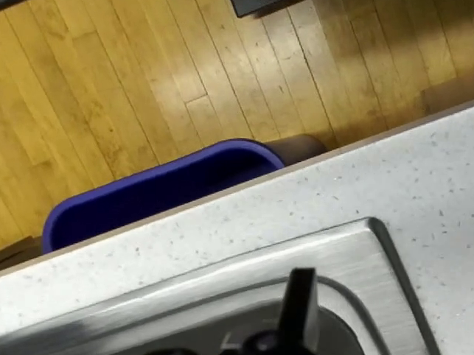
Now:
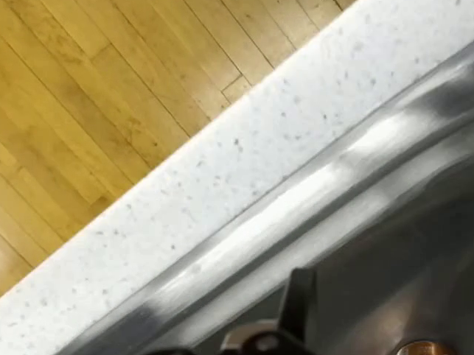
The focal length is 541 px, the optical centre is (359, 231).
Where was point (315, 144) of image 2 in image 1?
[186, 265]
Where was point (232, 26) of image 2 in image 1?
[210, 52]
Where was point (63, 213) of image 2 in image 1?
[4, 164]
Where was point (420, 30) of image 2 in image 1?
[265, 222]
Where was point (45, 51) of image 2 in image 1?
[32, 17]
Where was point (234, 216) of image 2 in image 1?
[123, 292]
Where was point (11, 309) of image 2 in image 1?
out of view
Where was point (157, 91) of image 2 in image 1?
[126, 85]
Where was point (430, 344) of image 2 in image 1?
out of view
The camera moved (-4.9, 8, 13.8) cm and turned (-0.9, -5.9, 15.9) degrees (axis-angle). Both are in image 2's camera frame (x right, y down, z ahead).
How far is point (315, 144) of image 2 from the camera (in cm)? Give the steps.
Match in image 1: (186, 265)
Lens distortion: small
Without the rotation = (186, 265) rotated by (0.9, 5.9, -15.9) degrees = (259, 293)
Shift in y = 293 - 144 = 149 px
Pixels from centre = 293 - 231 = 62 px
Depth = (focal length * move down - pixels from centre * move ahead) / shift = (541 * 8 - 62 * 13.8) / 149 = (4328 - 855.6) / 149 = 3472.4 / 149 = 23.3 cm
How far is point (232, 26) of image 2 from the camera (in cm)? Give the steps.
Match in image 1: (210, 52)
Lens distortion: small
Without the rotation = (210, 52) rotated by (0.9, 5.9, -15.9) degrees = (224, 87)
Shift in y = 87 - 26 = 61 px
Pixels from centre = 87 - 231 = -144 px
Depth = (focal length * move down - pixels from centre * move ahead) / shift = (541 * 8 - (-144) * 13.8) / 61 = (4328 - (-1987.2)) / 61 = 6315.2 / 61 = 103.5 cm
